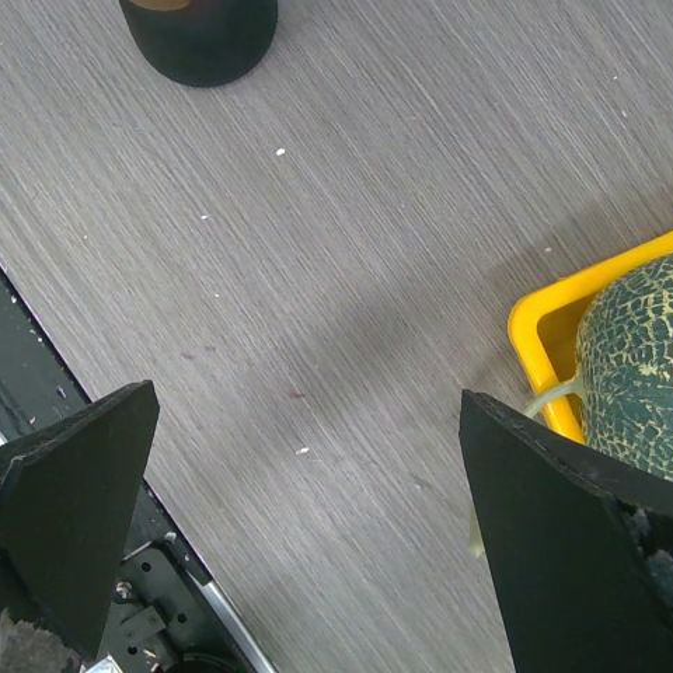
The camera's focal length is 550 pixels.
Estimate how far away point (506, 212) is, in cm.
33.1
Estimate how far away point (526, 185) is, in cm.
32.9
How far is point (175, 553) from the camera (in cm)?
35.6
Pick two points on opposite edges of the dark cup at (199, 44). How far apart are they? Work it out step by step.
Actual size ≈ 7.6 cm
Edge pixels: (138, 44), (269, 44)
Size in pixels = 269 − 138 = 131 px
